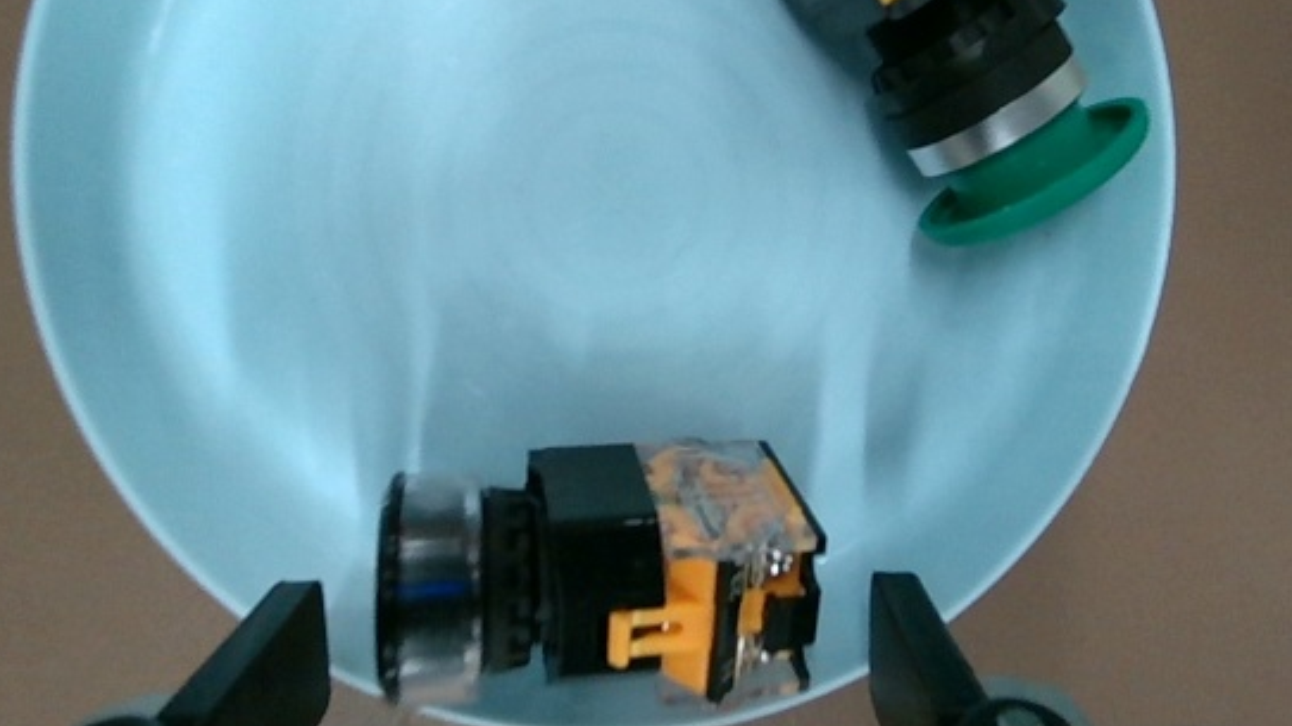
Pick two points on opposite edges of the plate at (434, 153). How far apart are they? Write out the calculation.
Real span ≈ 18.2 cm
Edge pixels: (17, 180), (1171, 180)
Apparent span = 1171 - 17 = 1154 px
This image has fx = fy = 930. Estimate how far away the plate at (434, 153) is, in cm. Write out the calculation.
Distance from the camera = focal length × real span / apparent span = 930 × 18.2 / 1154 = 14.7 cm
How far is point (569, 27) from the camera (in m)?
0.16
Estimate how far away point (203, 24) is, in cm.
15.5
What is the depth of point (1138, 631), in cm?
18.2
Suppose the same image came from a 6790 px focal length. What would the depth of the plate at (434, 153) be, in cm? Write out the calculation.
Distance from the camera = focal length × real span / apparent span = 6790 × 18.2 / 1154 = 107.1 cm
